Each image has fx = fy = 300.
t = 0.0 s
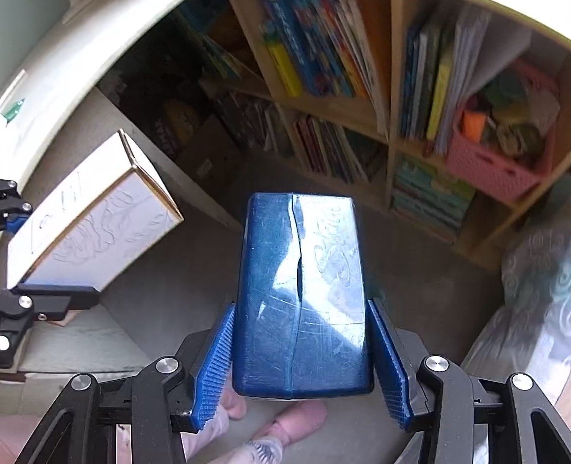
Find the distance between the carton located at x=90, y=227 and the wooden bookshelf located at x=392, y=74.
Best guess: 43.1 cm.
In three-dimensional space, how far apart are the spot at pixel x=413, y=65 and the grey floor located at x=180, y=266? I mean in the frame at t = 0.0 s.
Close to 91.9 cm.
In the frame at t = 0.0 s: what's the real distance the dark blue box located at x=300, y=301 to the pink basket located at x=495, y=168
It's about 45.7 cm.
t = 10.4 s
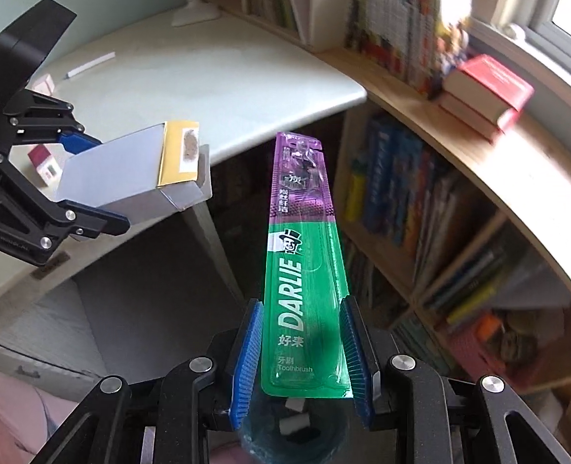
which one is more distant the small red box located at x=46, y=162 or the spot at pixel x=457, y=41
The spot at pixel x=457, y=41.
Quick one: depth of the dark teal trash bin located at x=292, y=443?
I'd estimate 69.5 cm.
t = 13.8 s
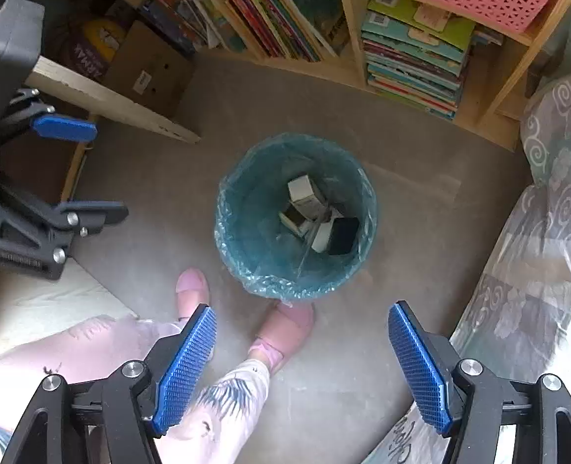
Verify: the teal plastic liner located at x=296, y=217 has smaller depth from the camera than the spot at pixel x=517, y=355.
no
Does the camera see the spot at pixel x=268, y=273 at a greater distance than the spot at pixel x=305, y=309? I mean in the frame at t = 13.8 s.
no
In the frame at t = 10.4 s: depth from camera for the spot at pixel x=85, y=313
Approximately 93.6 cm.
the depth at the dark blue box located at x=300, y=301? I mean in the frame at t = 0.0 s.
The depth is 11.2 cm.
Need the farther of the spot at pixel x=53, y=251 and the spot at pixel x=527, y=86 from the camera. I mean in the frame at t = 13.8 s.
That would be the spot at pixel x=527, y=86.
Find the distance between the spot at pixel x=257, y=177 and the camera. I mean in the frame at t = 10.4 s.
The depth is 86.2 cm.
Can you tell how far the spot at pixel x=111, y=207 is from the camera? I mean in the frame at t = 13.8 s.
16.8 cm or so.
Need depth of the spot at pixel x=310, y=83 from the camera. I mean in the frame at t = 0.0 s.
Estimated at 59.1 cm.
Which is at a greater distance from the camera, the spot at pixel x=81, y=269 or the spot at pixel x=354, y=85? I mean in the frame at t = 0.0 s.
The spot at pixel x=354, y=85.
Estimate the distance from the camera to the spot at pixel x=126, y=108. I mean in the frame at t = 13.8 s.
Maybe 52.7 cm.
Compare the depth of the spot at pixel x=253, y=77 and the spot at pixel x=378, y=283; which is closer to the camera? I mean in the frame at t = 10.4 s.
The spot at pixel x=253, y=77 is closer.
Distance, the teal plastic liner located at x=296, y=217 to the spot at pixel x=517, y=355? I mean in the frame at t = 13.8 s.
About 48.3 cm.
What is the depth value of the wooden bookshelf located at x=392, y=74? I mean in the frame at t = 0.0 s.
38.7 cm, roughly.
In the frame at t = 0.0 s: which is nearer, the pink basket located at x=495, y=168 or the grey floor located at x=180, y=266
The pink basket.
